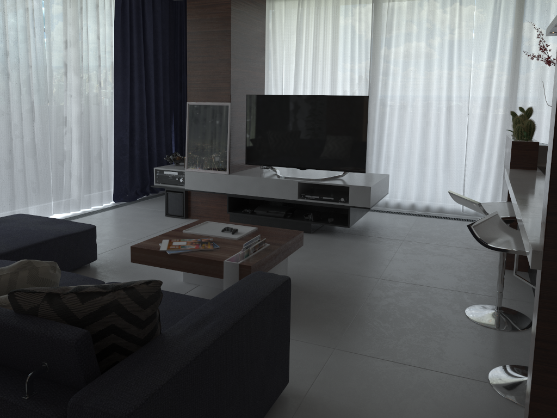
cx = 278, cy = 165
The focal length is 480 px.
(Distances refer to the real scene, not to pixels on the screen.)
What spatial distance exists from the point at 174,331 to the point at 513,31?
4.87 meters

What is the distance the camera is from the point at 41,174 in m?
4.74

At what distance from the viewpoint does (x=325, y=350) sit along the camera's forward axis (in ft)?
7.73

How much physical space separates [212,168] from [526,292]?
2.93 meters

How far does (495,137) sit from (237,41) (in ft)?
9.55

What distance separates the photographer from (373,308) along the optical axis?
113 inches

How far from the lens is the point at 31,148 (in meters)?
4.60

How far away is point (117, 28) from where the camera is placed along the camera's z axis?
5.53 metres

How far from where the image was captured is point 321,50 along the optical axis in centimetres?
584

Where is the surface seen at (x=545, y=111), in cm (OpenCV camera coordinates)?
(276, -57, 496)

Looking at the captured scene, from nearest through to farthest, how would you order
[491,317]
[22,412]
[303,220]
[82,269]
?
[22,412], [491,317], [82,269], [303,220]

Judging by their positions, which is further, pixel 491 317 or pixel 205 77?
pixel 205 77

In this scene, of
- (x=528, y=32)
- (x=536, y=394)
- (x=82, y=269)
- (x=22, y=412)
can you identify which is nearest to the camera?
(x=22, y=412)

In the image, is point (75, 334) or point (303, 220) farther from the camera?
point (303, 220)

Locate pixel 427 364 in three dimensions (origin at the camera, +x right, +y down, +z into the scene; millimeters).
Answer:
(693, 926, 2239)

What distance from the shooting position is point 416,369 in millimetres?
2196

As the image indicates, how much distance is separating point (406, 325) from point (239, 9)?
3368 millimetres

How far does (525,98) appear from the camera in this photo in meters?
4.98

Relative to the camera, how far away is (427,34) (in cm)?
528

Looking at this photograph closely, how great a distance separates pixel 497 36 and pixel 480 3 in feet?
1.29

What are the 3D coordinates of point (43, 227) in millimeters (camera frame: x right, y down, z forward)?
(-1630, 428, 3337)

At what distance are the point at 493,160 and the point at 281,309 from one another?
161 inches
